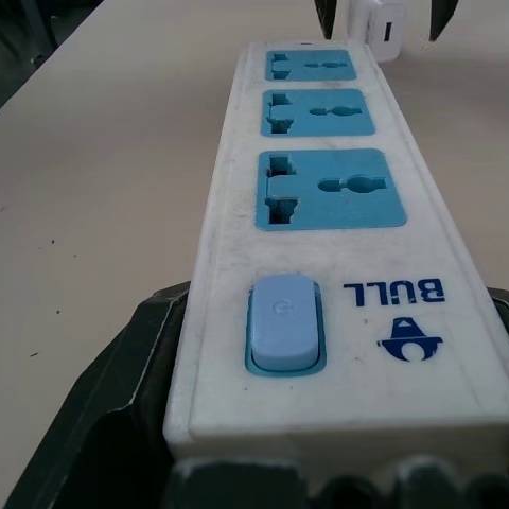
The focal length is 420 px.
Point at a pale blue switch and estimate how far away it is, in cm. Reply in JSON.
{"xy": [283, 318], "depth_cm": 6.7}
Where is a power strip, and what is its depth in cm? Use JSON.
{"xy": [347, 349], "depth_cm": 6.6}
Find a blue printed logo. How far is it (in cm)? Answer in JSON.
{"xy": [405, 331], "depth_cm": 6.8}
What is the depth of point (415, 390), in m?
0.061
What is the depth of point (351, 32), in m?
0.277
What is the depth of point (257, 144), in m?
0.117
